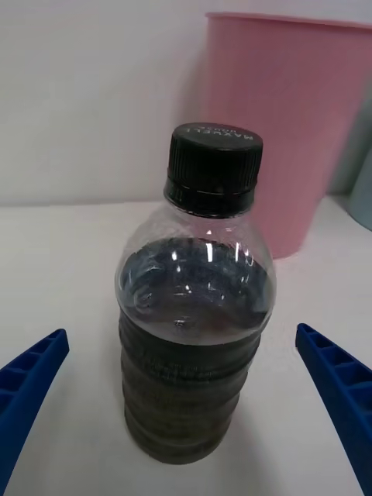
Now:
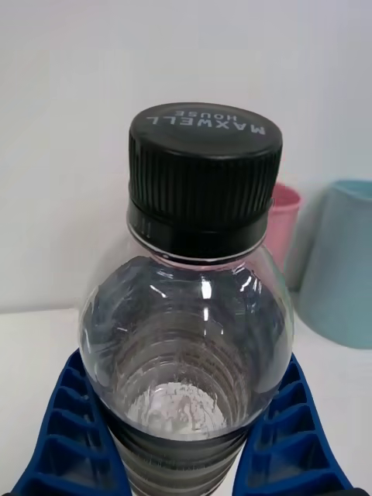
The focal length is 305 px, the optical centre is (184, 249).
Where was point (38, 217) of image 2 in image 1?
[54, 83]
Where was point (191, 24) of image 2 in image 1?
out of view
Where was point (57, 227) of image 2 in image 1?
[77, 98]
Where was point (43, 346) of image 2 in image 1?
[70, 235]
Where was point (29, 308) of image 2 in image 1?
[51, 201]
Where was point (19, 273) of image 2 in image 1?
[38, 157]
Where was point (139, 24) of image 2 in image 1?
out of view
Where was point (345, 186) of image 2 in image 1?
out of view
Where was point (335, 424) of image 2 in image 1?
out of view
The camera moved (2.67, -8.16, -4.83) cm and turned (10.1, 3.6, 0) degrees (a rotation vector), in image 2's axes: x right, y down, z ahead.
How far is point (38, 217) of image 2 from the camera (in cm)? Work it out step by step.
Same point in image 1: (54, 83)
Lens distortion: small
With the camera's turn undone = (54, 83) rotated by (-10.1, -3.6, 0) degrees = (42, 144)
Disparity in y = 144 − 217 = -73 px
Pixels from centre = 144 − 249 = -105 px
Depth = (focal length × move down − pixels from centre × move ahead) ÷ disparity = (305 × (-8.16) − (-105) × (-4.83)) ÷ (-73) = (-2488.8 − 507.15) ÷ (-73) = -2995.95 ÷ (-73) = 41.0 cm
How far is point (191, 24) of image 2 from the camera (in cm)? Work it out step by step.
Same point in image 1: out of view, so can't triangulate
Depth ≈ 34.8 cm
